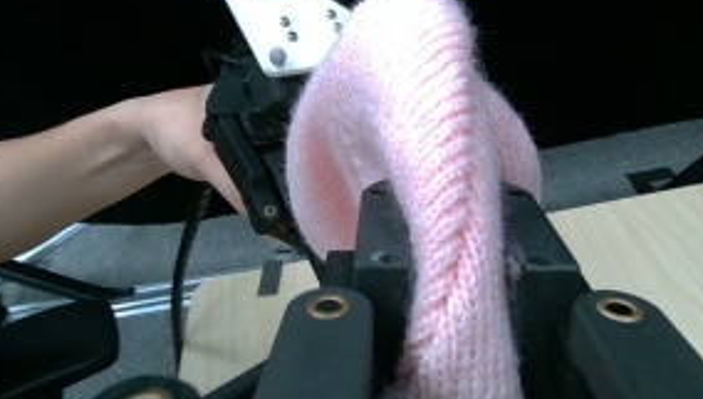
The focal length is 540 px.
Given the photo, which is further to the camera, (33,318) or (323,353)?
(33,318)

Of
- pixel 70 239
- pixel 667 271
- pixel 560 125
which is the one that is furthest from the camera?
pixel 70 239

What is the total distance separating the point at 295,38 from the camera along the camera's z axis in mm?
229

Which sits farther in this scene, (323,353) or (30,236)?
(30,236)

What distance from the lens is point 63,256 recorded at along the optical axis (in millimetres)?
1613

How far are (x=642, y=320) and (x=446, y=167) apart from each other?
0.03 meters

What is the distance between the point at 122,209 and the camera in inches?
55.13

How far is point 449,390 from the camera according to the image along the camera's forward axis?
0.07 meters

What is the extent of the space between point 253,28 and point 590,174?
1387 mm

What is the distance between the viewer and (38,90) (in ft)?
3.61

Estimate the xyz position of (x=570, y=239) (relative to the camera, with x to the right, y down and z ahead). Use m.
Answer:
(0.230, 0.041, 0.552)

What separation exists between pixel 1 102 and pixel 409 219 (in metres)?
1.27

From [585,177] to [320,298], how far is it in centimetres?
149.0

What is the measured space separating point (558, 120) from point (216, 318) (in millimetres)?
999

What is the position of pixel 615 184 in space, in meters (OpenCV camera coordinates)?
(0.701, -0.040, 1.383)

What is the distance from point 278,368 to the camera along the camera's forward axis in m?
0.06

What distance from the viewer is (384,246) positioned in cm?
8.5

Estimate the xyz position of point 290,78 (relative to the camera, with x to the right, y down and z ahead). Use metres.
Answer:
(-0.027, -0.056, 0.248)

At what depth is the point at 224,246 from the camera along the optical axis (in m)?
1.50

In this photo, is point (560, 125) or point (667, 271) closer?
point (667, 271)

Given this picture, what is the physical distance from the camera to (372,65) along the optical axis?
0.293 feet

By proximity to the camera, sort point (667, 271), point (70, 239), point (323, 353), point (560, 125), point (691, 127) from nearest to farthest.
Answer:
point (323, 353)
point (667, 271)
point (560, 125)
point (691, 127)
point (70, 239)

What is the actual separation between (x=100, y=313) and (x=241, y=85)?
0.38m
